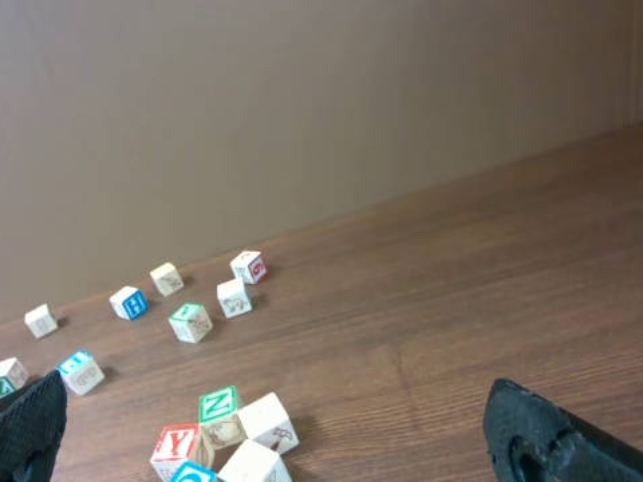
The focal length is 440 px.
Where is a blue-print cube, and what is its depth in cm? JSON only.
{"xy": [82, 374], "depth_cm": 43.9}
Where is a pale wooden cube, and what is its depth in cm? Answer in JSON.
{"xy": [263, 463], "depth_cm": 27.2}
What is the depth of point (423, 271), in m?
0.450
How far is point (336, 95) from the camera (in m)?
0.555
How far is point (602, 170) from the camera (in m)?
0.516
